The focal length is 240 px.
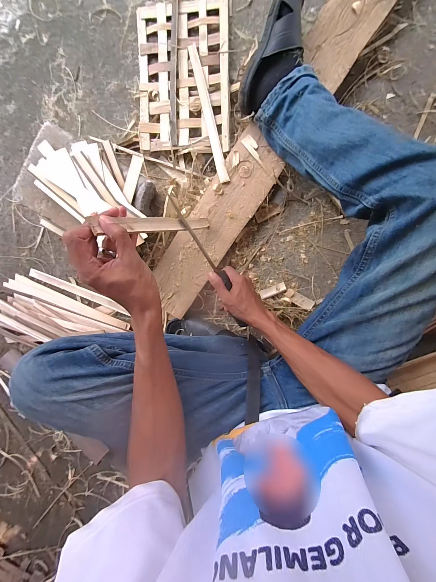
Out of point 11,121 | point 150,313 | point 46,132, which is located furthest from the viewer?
point 11,121

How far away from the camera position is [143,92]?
611 millimetres

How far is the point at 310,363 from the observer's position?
37.4 centimetres

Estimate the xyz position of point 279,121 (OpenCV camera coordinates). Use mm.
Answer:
(132, -356, 506)

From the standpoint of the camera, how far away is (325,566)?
172 mm

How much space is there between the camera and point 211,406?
40.9cm

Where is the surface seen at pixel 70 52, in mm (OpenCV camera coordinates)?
(-374, -610, 644)

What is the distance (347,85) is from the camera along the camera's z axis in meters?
0.558

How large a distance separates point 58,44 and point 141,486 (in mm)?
985

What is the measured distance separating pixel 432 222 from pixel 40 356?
0.553 m

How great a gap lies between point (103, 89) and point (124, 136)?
0.129 m

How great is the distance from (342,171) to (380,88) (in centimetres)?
35.3

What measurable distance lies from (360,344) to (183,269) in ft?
1.366

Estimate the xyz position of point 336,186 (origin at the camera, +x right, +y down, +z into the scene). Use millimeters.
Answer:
(212, -186, 422)

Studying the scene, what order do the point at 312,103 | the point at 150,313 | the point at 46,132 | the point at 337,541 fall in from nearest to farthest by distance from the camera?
the point at 337,541 → the point at 150,313 → the point at 312,103 → the point at 46,132

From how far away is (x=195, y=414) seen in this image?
406mm

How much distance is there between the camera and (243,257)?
2.067 ft

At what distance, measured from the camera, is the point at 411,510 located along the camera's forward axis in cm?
19.2

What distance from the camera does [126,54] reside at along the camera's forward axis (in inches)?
24.69

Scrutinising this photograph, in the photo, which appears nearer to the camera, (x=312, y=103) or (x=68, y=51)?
(x=312, y=103)

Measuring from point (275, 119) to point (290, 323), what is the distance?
1.528 feet

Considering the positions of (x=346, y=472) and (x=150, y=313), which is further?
(x=150, y=313)
